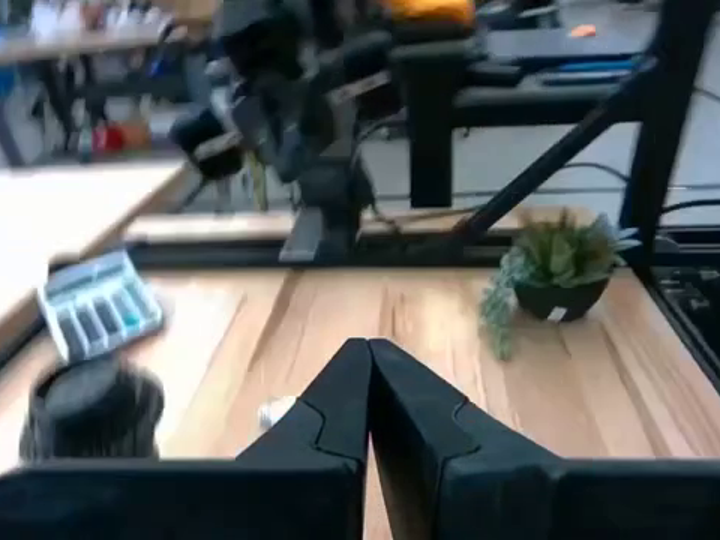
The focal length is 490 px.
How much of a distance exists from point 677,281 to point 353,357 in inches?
26.15

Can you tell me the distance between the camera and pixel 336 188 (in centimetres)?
58.5

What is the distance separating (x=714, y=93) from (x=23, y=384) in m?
4.713

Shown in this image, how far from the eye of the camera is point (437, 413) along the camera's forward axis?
2.78 inches

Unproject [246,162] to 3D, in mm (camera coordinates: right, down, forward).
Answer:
(-98, -92, 410)

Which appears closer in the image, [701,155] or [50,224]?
[50,224]

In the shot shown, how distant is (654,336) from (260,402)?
0.402m

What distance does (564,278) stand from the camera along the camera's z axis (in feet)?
1.603

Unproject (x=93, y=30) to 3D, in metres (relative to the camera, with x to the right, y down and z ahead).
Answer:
(-1.313, -1.180, 2.291)

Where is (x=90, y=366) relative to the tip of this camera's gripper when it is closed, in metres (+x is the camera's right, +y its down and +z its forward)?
(-0.109, 0.019, 0.075)

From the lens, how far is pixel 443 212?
0.789 m

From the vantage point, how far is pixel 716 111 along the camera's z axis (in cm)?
359.5

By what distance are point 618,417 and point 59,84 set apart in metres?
3.489

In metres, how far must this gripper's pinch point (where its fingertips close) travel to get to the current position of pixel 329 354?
0.414

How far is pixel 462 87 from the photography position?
2.811ft

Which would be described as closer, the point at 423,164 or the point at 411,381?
the point at 411,381

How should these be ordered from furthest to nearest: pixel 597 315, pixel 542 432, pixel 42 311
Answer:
pixel 42 311
pixel 597 315
pixel 542 432

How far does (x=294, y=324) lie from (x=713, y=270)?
511mm

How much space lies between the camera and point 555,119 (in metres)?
0.831

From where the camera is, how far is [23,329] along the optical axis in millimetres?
576

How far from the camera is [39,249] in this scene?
2.595ft

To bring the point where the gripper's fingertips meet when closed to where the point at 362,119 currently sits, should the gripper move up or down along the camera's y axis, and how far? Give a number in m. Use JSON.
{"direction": "up", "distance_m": 0.143}

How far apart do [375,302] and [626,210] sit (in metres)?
0.314

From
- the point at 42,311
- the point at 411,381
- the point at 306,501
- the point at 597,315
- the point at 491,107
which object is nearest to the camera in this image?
the point at 306,501

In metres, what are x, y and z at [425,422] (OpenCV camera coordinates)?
(0.009, 0.021, 0.068)

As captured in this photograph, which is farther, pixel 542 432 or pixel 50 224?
pixel 50 224

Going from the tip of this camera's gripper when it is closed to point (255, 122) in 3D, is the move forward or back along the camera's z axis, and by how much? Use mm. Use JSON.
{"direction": "forward", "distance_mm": 257}
